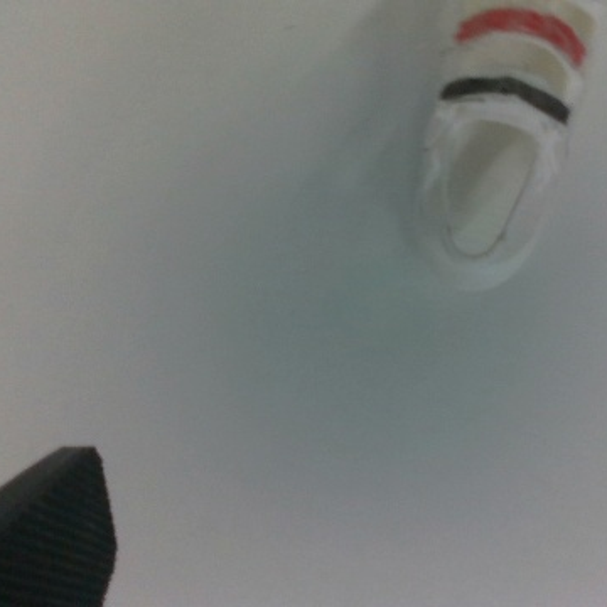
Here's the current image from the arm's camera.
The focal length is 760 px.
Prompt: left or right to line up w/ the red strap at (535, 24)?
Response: right

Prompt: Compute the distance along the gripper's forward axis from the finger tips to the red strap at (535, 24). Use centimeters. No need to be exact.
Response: 14

